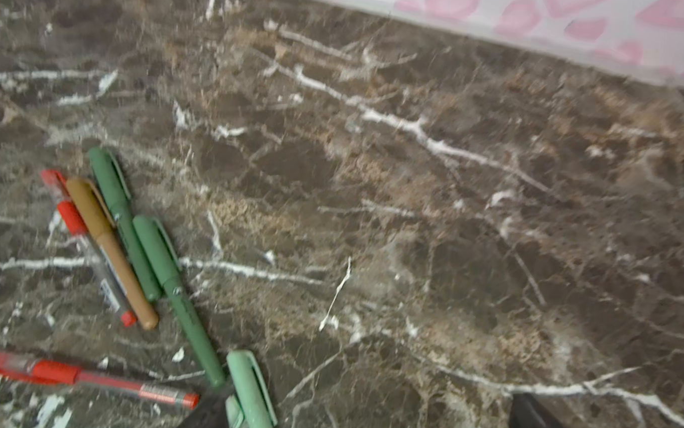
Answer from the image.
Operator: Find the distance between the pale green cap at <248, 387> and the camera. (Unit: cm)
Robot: Close to 24.6 cm.
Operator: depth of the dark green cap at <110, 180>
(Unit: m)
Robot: I'd estimate 0.294 m.
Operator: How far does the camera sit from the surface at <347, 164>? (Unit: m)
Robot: 0.305 m from the camera.
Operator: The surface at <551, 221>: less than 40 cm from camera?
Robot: yes
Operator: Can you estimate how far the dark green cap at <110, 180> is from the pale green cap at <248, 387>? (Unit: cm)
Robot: Looks like 19.3 cm.
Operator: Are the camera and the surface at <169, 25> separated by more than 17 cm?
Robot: yes
